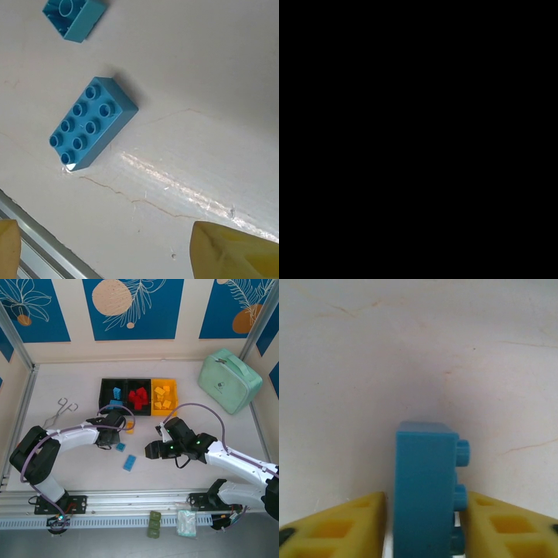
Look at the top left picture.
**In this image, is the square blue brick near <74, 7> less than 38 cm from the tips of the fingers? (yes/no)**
yes

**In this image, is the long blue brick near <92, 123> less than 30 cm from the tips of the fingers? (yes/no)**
yes

